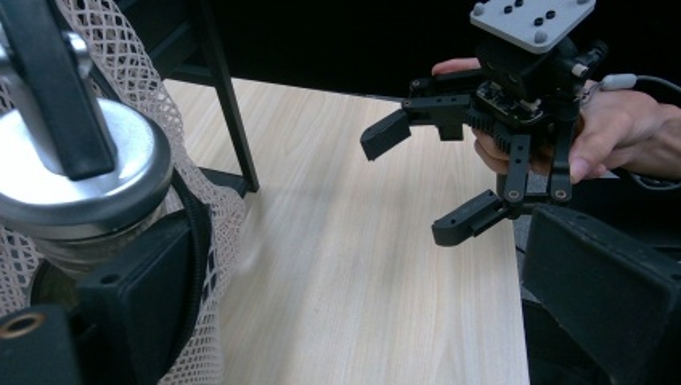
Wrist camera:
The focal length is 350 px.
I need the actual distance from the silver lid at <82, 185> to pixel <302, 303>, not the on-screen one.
About 25.4 cm.

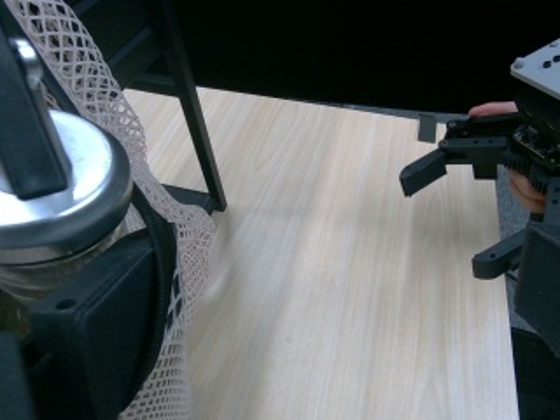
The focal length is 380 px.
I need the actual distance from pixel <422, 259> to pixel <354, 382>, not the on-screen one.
About 12.9 cm.

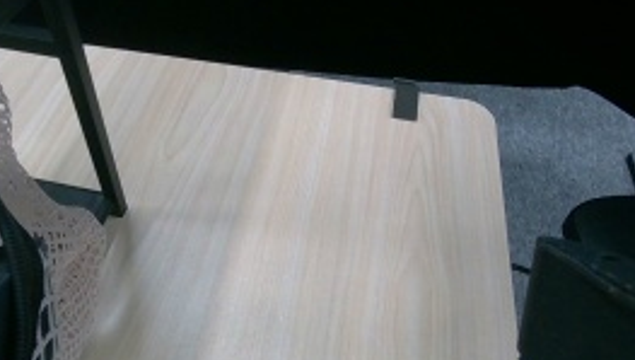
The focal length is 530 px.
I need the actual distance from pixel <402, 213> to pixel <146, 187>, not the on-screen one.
About 19.3 cm.

